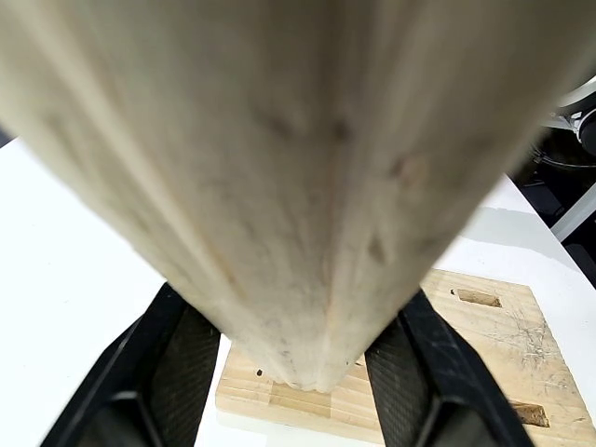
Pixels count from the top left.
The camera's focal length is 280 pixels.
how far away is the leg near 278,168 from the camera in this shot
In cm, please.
About 4.0 centimetres.
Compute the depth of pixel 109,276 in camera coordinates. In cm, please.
About 23.5 centimetres.
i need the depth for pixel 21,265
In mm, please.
About 230 millimetres.
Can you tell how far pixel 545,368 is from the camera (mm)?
About 184 millimetres.
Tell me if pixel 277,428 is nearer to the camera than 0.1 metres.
No.
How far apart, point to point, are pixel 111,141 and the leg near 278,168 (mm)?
About 21 millimetres.
